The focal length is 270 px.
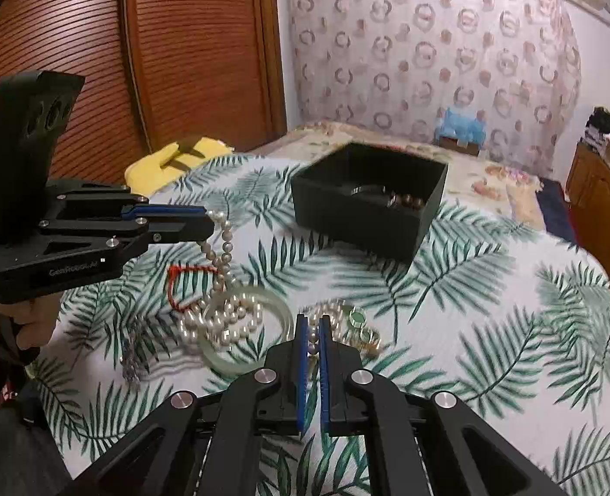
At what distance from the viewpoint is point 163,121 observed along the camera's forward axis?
32.13 inches

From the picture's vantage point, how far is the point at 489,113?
1428 mm

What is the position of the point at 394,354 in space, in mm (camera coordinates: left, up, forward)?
(-61, -73, 166)

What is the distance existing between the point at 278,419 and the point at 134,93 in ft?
3.378

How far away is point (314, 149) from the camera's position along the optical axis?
1187 mm

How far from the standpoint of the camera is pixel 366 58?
5.444 ft

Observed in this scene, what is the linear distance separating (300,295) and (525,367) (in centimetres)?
19.4

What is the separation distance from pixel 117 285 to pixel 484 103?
220.7 cm

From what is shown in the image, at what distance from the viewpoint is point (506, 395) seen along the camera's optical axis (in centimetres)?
12.4

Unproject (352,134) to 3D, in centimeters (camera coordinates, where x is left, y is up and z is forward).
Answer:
(-25.0, 61.2, 133.6)

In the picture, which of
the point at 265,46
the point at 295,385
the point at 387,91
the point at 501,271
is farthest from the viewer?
the point at 387,91

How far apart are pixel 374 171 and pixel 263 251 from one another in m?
0.171

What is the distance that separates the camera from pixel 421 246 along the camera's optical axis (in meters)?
0.245

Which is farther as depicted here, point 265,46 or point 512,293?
point 265,46

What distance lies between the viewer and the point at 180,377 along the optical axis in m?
0.163

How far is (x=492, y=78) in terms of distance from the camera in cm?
126.2

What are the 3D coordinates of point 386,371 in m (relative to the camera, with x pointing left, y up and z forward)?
(-0.053, -0.081, 0.157)

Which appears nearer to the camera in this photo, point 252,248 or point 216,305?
point 216,305

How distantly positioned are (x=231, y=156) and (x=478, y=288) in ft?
1.487

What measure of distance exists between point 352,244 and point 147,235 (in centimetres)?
18.0

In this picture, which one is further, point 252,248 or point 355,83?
point 355,83

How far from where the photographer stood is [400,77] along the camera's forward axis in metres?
1.635

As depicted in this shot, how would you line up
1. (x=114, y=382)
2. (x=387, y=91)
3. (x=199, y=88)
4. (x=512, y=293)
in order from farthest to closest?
(x=387, y=91) → (x=199, y=88) → (x=512, y=293) → (x=114, y=382)
